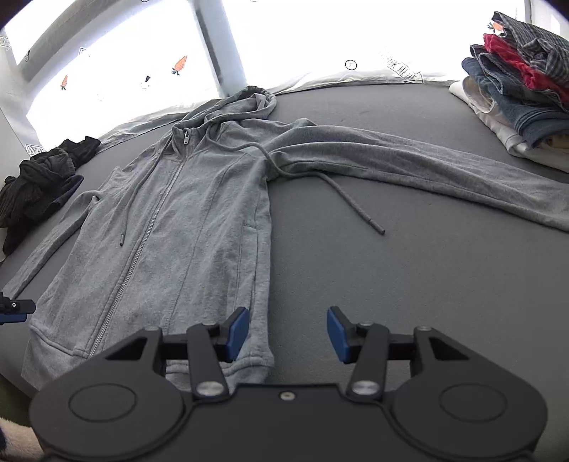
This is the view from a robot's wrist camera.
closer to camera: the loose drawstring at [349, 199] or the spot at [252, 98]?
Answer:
the loose drawstring at [349, 199]
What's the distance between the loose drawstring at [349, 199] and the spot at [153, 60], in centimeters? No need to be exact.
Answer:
approx. 69 centimeters
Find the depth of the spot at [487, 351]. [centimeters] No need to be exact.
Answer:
approx. 15 centimeters
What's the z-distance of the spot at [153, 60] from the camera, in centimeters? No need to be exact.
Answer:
approx. 53 centimeters
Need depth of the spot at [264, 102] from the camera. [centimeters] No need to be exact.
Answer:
approx. 51 centimeters
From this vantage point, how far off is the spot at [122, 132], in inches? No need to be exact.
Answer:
approx. 28 inches
